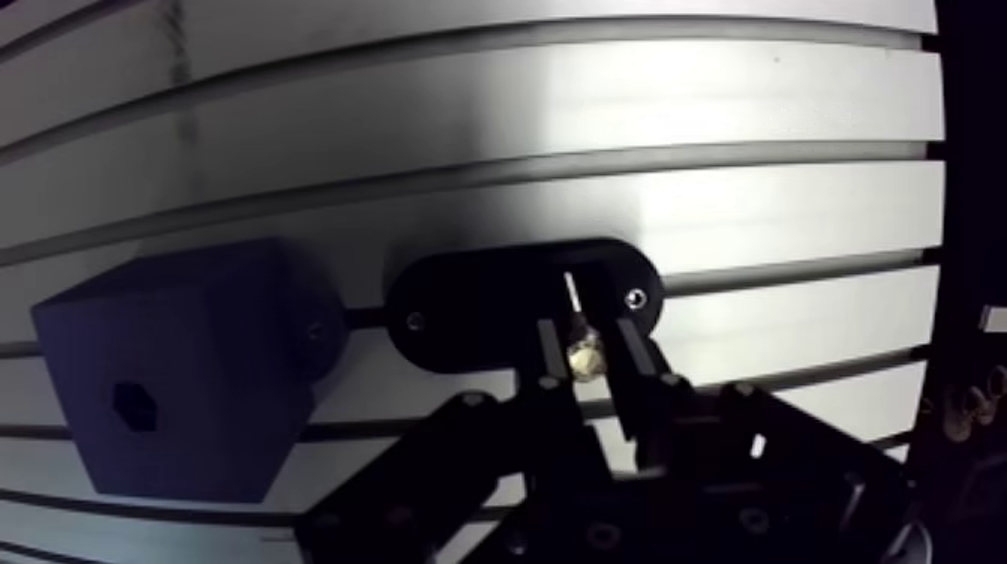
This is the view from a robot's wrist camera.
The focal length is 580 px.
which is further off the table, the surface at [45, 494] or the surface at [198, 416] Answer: the surface at [198, 416]
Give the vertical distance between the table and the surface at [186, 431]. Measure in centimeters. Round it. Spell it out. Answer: seven centimetres
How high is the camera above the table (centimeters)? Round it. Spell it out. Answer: twenty-one centimetres
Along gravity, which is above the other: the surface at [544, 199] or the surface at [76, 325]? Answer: the surface at [76, 325]
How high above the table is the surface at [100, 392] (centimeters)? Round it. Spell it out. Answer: seven centimetres
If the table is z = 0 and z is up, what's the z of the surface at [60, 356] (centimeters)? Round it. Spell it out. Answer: seven centimetres
